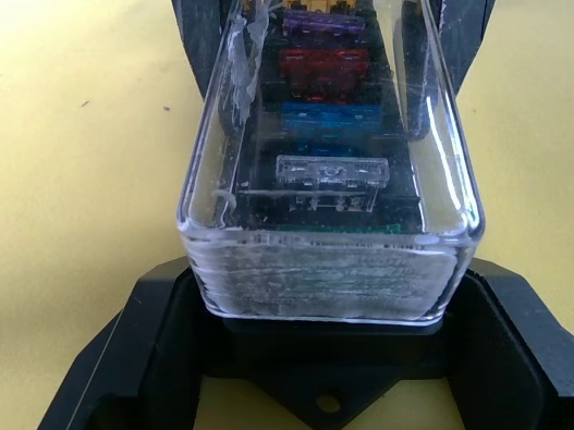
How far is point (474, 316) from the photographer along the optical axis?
0.235ft

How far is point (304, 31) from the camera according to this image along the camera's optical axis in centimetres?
9.1

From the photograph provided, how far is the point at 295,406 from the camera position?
0.08 meters

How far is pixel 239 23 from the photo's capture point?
8.9 centimetres

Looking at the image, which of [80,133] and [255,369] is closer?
[255,369]

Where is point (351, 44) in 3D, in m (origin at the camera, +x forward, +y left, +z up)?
(0.089, -0.013, 0.035)

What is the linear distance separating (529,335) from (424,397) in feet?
0.11

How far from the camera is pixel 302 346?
2.85 inches

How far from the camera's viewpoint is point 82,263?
4.30 inches

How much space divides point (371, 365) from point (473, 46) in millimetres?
68

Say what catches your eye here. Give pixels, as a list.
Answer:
- clear cover (332,253)

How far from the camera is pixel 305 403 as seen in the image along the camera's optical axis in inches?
3.00

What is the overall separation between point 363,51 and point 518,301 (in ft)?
0.18

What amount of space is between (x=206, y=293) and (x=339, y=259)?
0.02 m

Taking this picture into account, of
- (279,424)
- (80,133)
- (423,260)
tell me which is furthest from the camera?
(80,133)

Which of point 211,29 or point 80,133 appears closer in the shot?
point 211,29

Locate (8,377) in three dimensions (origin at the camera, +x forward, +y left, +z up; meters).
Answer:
(0.091, 0.061, -0.036)

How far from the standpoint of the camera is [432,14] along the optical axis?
0.301 ft
